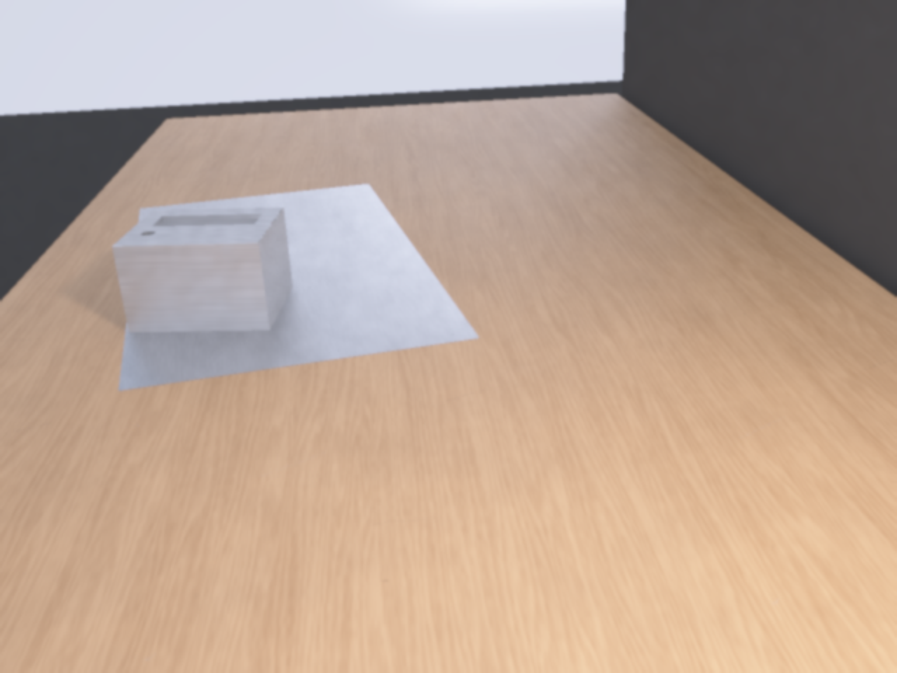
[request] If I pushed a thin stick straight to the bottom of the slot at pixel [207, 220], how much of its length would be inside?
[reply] 4 mm.
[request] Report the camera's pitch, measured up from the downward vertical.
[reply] 66°.
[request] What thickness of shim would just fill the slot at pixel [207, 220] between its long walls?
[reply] 26 mm.
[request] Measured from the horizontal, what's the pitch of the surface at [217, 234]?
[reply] 0°.
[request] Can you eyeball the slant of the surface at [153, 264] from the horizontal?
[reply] 90°.
